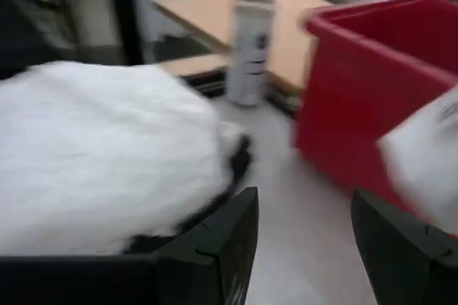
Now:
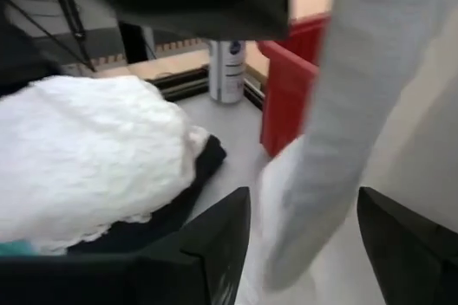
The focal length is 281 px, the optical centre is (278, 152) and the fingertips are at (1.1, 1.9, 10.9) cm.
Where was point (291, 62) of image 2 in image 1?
[347, 42]
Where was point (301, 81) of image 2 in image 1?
[360, 65]
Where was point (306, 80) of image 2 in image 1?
[368, 62]
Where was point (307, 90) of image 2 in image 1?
[369, 77]
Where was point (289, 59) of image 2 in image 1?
[344, 38]
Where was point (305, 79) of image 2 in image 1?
[366, 61]
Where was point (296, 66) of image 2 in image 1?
[354, 45]
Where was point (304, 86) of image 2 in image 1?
[365, 71]
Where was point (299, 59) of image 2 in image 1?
[359, 37]
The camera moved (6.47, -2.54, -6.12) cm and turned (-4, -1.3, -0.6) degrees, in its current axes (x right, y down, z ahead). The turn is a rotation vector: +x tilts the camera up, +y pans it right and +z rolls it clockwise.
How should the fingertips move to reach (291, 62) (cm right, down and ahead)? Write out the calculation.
Same point in image 1: (347, 42)
Lens distortion: small
With the camera's turn undone = (347, 42) rotated by (4, 1.3, 0.6) degrees = (357, 19)
Shift in x = 357 - 291 = 66 px
Pixels from centre = 357 - 278 = 79 px
Depth = (focal length · move right - pixels from centre · move ahead) / shift = (281 · 6.47 - 79 · (-6.12)) / 66 = (1818.07 - (-483.48)) / 66 = 2301.55 / 66 = 34.9 cm
Right of the camera = (x - centre x) · depth / focal length = (291 - 278) · 34.9 / 281 = 1.6 cm
Down from the camera = (y - centre y) · depth / focal length = (62 - 152) · 34.9 / 281 = -11.2 cm
Offset = (right, down, depth) - fingertips = (1.6, -11.2, 34.9) - (1.1, 1.9, 10.9) = (0.5, -13.1, 24.0) cm
Between the fingers? no
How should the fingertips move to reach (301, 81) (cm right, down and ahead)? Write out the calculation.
Same point in image 1: (360, 65)
Lens distortion: small
With the camera's turn undone = (360, 65) rotated by (4, 1.3, 0.6) degrees = (370, 43)
Shift in x = 370 - 301 = 69 px
Pixels from centre = 370 - 278 = 92 px
Depth = (focal length · move right - pixels from centre · move ahead) / shift = (281 · 6.47 - 92 · (-6.12)) / 69 = (1818.07 - (-563.04)) / 69 = 2381.11 / 69 = 34.5 cm
Right of the camera = (x - centre x) · depth / focal length = (301 - 278) · 34.5 / 281 = 2.8 cm
Down from the camera = (y - centre y) · depth / focal length = (81 - 152) · 34.5 / 281 = -8.7 cm
Offset = (right, down, depth) - fingertips = (2.8, -8.7, 34.5) - (1.1, 1.9, 10.9) = (1.7, -10.6, 23.6) cm
Between the fingers? no
